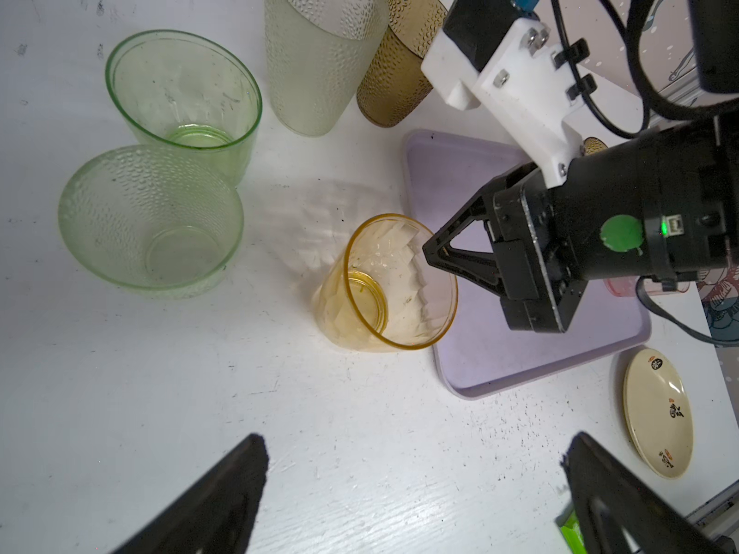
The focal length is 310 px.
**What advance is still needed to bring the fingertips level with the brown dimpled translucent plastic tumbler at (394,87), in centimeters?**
around 25.5 cm

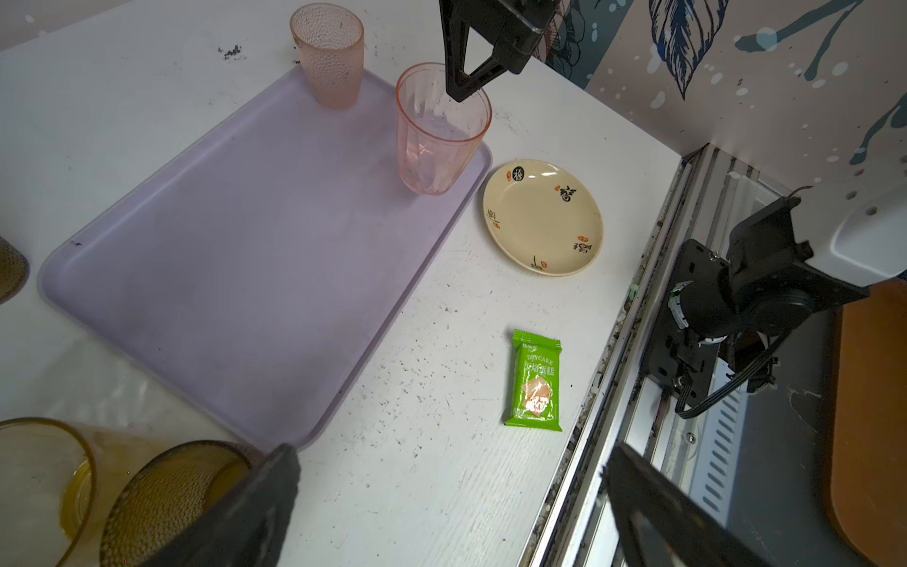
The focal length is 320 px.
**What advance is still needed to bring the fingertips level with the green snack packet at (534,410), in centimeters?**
around 14.8 cm

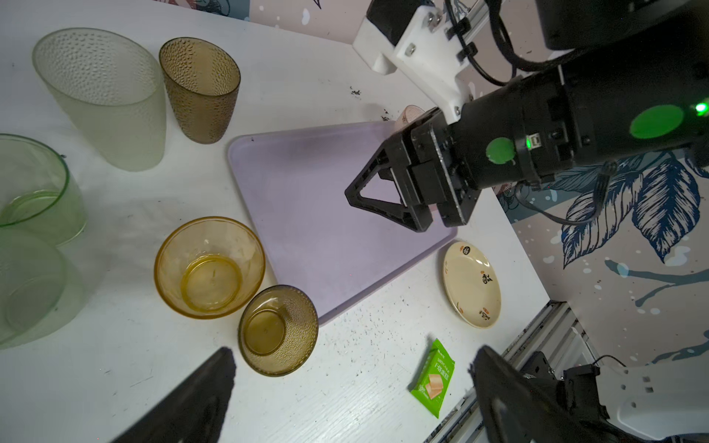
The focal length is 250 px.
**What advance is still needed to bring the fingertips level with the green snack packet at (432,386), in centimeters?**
around 15.3 cm

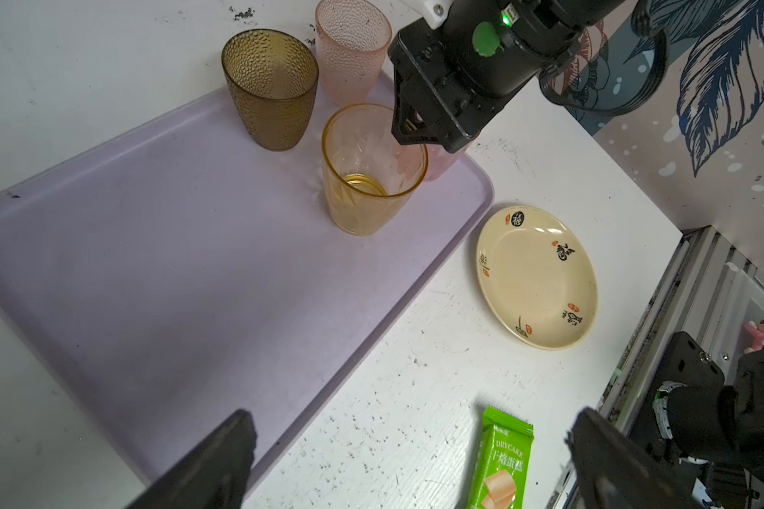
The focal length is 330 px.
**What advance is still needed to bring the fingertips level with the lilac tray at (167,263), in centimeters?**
around 16.6 cm

